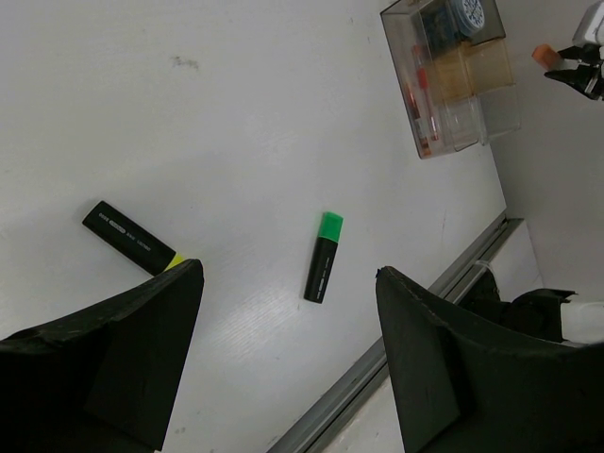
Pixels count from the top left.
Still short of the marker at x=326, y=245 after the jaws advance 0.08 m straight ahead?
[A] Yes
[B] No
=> A
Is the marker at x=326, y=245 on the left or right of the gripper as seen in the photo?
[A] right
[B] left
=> A
